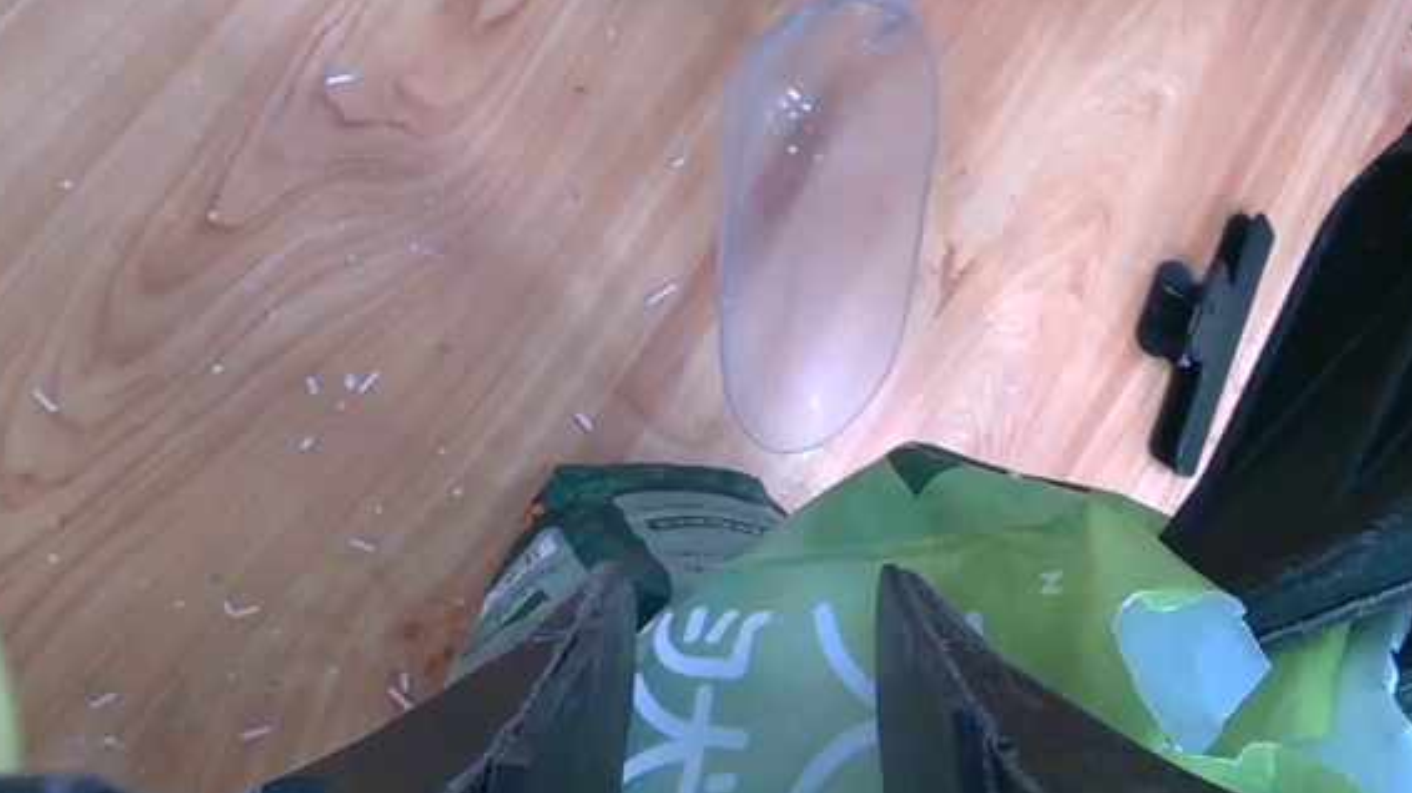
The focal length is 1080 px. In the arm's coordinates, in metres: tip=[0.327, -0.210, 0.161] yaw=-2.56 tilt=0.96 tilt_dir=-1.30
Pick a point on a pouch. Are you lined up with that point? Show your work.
Pouch: pixel (782, 776)
Going straight down, the gripper lands at: (727, 584)
Gap right in the picture ≈ 0.004 m
Gap up in the picture ≈ -0.025 m
Picture right, in the arm's axes = (cos(yaw), sin(yaw)) = (cos(-2.56), sin(-2.56)) = (-0.836, -0.549)
Picture up, in the arm's axes = (-sin(yaw), cos(yaw)) = (0.549, -0.836)
Move = gap right × picture right + gap up × picture up = 0.004 × (-0.836, -0.549) + (-0.025) × (0.549, -0.836) = (-0.017, 0.019) m
New position = tip + move = (0.327, -0.210) + (-0.017, 0.019) = (0.310, -0.191) m
Distance to move = √((-0.017)² + 0.019²) = 0.025 m
Lined up (within 0.02 m)? 0.025 ≥ 0.02, so no
